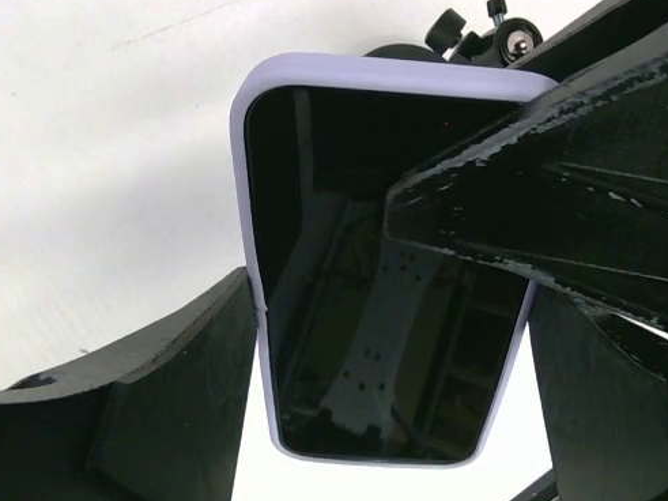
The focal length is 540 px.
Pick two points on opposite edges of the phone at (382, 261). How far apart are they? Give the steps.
True size ≈ 6.3 cm
Edges: (246, 251), (503, 271)
Apparent size = √((503 - 246)² + (271 - 251)²) = 258 px
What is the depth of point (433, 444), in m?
0.174
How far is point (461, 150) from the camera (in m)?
0.108
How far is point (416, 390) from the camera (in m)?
0.159
